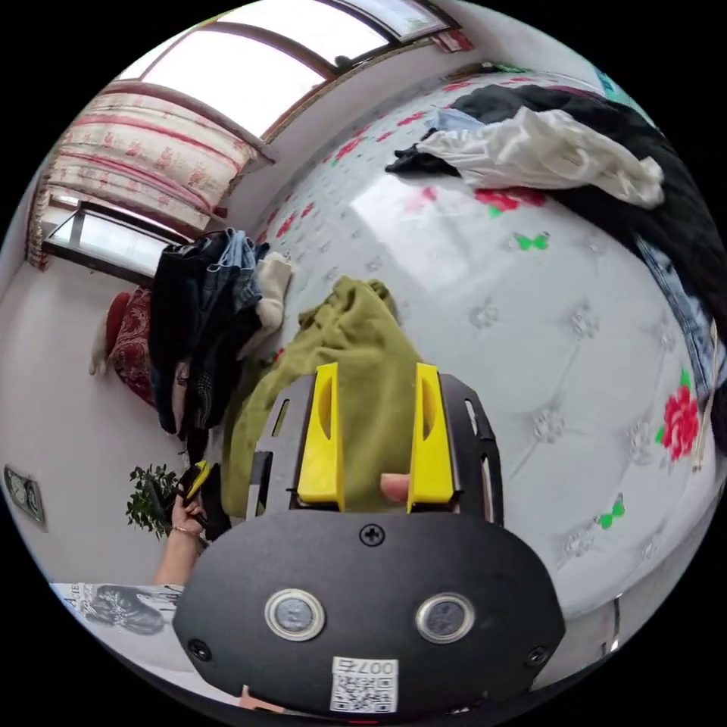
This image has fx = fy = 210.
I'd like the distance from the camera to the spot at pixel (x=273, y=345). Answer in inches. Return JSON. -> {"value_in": 27.1}
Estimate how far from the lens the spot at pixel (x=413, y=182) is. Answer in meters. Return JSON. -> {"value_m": 0.467}
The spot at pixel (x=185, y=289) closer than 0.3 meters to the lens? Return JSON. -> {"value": false}
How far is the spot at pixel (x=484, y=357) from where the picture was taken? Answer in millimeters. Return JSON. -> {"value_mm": 273}
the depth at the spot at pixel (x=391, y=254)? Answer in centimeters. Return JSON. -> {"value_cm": 44.0}
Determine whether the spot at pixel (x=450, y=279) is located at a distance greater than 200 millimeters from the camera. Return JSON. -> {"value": true}
